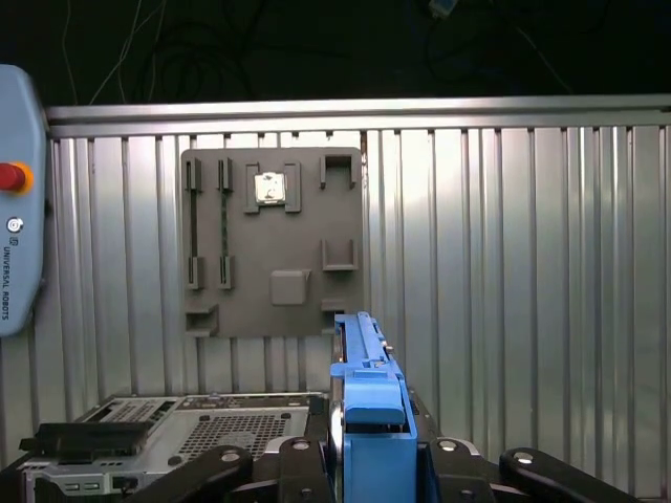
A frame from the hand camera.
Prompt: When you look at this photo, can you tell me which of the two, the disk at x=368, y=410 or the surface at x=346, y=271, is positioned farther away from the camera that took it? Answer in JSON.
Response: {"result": "surface at x=346, y=271"}

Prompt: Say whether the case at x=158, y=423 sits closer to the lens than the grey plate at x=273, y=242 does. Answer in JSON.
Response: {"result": true}

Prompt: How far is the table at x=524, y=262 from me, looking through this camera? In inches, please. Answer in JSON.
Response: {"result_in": 19.4}

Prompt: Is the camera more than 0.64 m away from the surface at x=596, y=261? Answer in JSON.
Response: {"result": false}

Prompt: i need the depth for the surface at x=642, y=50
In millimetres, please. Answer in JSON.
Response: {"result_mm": 1326}

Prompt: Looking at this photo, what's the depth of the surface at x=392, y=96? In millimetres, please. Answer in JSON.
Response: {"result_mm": 1316}

